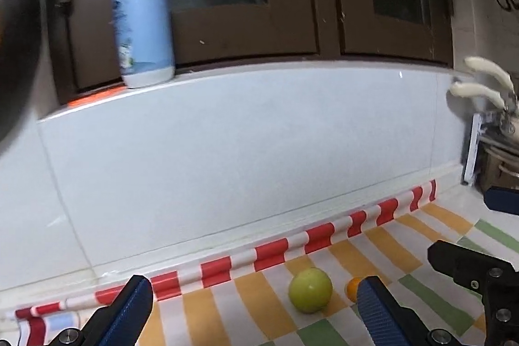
Could you tell me whether the green apple would fit into a gap 3 cm wide? True or false?

False.

